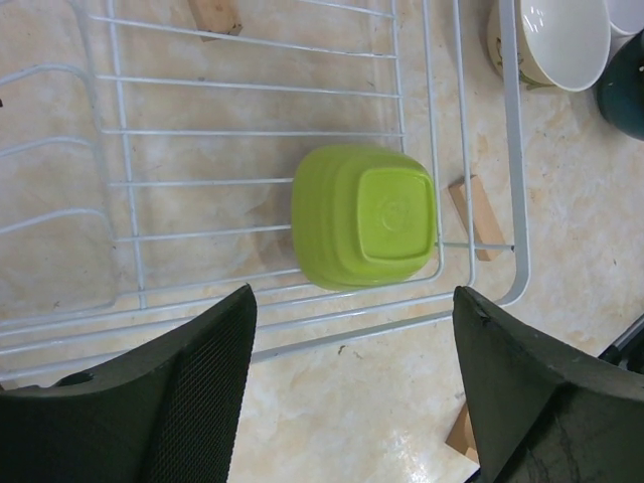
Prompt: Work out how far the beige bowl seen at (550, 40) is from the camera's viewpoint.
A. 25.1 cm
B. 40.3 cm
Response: B

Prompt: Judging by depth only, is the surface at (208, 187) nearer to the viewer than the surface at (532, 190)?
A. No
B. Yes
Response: B

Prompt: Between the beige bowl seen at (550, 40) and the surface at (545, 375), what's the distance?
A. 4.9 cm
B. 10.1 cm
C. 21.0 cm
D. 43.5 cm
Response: D

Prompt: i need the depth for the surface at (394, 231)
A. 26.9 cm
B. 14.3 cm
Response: A

